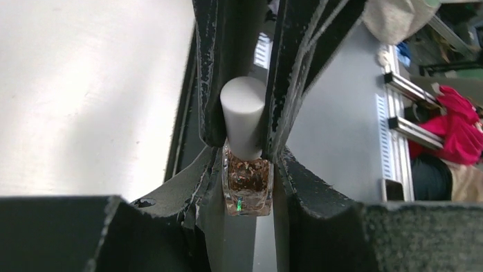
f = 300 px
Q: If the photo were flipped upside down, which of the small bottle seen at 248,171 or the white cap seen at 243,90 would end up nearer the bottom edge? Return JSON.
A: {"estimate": "the white cap"}
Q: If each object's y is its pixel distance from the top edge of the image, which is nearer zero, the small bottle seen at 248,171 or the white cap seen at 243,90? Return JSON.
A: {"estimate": "the white cap"}
